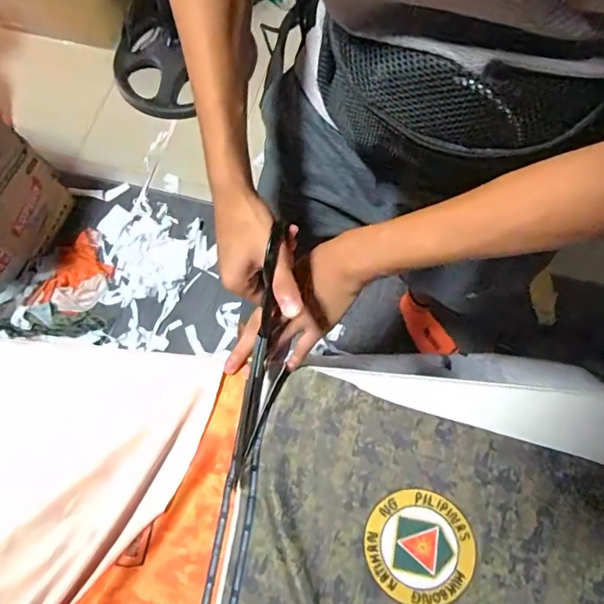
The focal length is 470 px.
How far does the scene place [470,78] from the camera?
282 mm

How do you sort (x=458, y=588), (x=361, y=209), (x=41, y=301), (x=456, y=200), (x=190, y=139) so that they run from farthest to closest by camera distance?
1. (x=190, y=139)
2. (x=41, y=301)
3. (x=361, y=209)
4. (x=458, y=588)
5. (x=456, y=200)

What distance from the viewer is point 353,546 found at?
1.367 feet

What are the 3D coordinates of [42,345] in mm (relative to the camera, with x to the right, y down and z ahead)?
(-688, 116, 1238)

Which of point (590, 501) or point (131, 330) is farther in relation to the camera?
point (131, 330)

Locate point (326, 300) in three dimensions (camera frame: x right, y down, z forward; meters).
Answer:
(0.023, -0.001, 0.447)

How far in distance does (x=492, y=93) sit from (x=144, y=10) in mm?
1627

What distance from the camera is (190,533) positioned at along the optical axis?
427 mm

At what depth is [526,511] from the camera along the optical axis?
41.4cm

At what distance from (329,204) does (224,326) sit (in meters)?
0.827

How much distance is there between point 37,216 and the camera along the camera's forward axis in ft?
4.223

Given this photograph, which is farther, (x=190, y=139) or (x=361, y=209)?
(x=190, y=139)

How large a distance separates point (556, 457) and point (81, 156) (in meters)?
1.567

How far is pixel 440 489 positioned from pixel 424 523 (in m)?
0.033

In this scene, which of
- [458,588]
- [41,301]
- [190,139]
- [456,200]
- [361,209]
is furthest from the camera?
[190,139]

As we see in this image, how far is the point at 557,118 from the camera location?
0.988 feet

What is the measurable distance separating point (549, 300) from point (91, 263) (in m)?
1.276

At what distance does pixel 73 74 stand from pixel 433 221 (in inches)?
67.32

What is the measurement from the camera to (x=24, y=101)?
1.596 meters

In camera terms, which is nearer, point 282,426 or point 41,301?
point 282,426

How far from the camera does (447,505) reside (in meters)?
0.422

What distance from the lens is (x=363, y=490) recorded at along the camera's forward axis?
0.430m

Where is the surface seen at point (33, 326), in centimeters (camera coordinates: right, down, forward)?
(-71.8, 6.6, 124.7)
